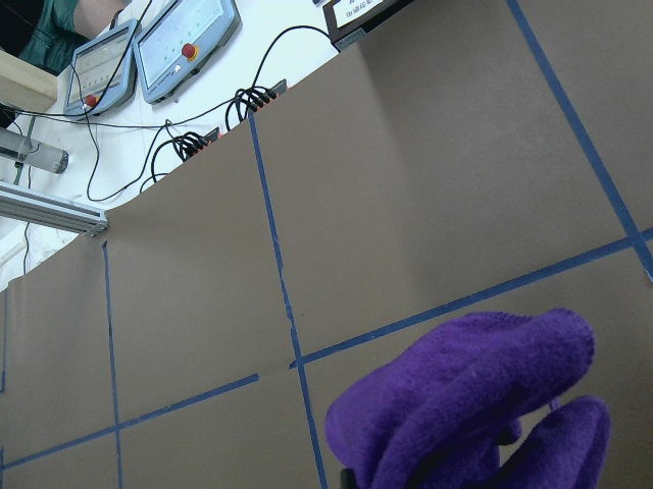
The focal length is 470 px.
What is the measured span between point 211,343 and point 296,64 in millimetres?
516

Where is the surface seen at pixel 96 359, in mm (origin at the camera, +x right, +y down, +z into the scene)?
(-422, 212, 859)

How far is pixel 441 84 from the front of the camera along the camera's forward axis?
22.94 inches

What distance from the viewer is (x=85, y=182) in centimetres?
120.7

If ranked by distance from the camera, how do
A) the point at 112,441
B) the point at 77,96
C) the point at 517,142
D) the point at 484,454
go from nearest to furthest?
the point at 484,454, the point at 517,142, the point at 112,441, the point at 77,96

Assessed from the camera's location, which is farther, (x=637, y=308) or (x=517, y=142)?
(x=517, y=142)

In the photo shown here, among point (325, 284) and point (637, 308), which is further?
point (325, 284)

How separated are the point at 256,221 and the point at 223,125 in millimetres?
330

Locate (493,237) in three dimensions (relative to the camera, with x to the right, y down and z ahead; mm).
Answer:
(178, -5, 508)

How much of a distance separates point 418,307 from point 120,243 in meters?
0.612

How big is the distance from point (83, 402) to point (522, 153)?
0.835 metres

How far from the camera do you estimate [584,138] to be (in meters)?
0.479

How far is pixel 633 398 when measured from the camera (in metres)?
0.412

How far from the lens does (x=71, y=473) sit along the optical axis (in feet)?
2.723

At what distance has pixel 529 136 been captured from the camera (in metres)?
0.510

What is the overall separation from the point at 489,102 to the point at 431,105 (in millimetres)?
71

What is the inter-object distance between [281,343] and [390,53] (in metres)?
0.418

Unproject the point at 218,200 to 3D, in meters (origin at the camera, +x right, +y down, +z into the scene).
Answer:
(-0.176, -0.069, 0.764)

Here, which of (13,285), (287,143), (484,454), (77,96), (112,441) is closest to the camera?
(484,454)

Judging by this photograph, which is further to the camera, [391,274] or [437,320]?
[391,274]

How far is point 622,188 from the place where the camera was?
0.450 m

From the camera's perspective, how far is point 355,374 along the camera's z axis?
565mm

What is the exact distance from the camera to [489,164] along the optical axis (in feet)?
1.733
